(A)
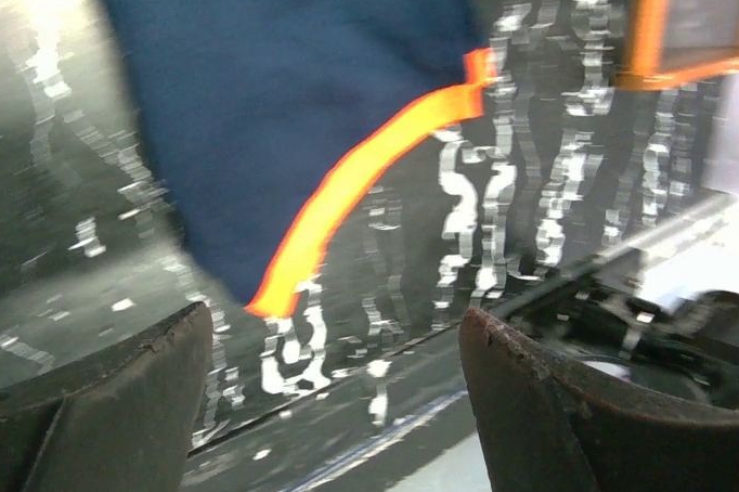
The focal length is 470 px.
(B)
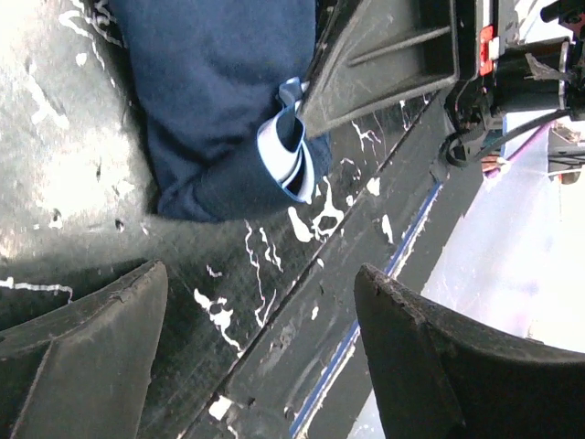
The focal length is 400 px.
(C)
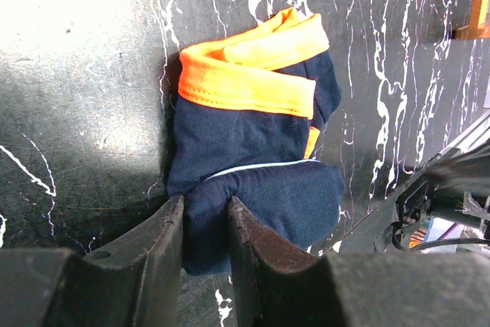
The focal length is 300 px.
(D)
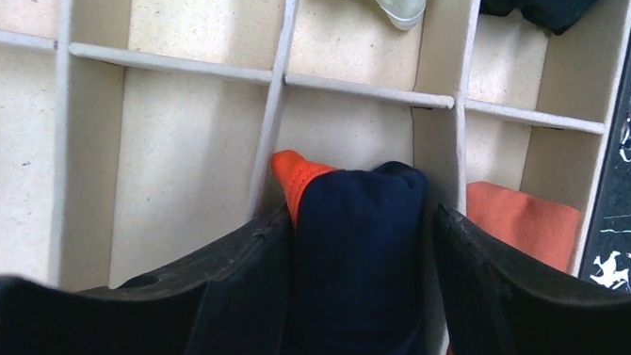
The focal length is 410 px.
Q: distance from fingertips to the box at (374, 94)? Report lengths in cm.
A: 4
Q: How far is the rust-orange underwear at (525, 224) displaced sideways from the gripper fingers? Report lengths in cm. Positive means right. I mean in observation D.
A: +6
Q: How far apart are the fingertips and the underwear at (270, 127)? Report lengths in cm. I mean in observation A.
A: 11
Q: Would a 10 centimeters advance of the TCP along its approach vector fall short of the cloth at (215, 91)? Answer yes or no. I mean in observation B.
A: No.
